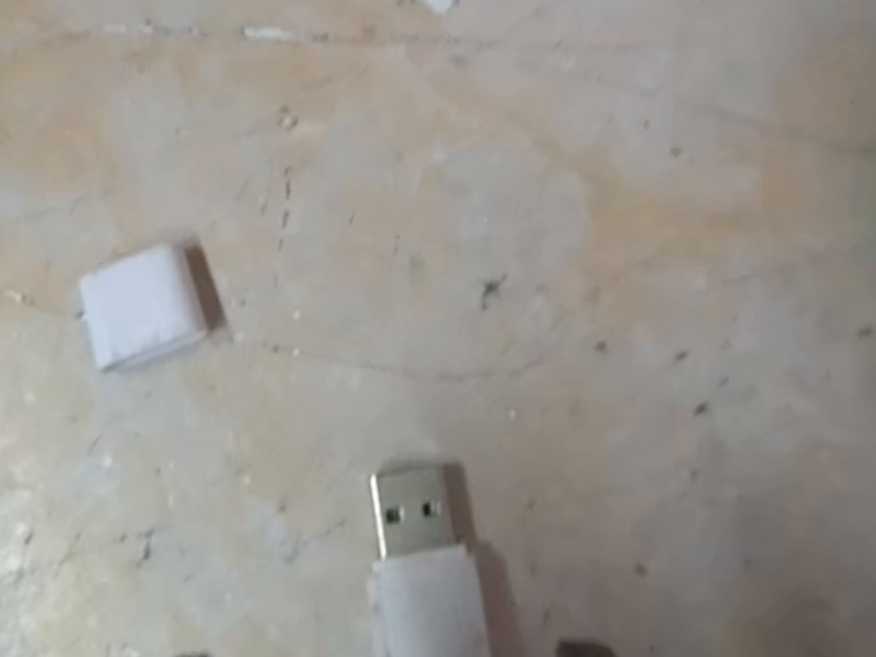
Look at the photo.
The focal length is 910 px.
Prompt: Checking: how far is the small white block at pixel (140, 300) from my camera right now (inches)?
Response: 6.2 in.

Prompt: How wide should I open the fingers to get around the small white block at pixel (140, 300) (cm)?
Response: Best guess: 2.0 cm.

